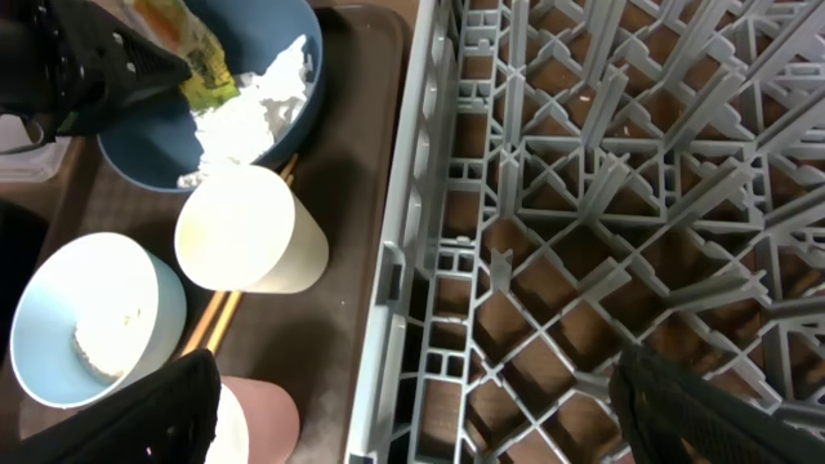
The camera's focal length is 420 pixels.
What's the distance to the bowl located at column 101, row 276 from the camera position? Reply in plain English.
The bowl located at column 101, row 276 has a depth from the camera of 12.6 inches.

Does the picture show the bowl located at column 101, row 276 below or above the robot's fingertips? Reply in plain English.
The bowl located at column 101, row 276 appears above the robot's fingertips in the picture.

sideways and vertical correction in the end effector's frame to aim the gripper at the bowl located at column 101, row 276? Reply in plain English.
To center the bowl located at column 101, row 276 on the tool axis, the gripper moves 9.4 inches to the left and 3.7 inches down.

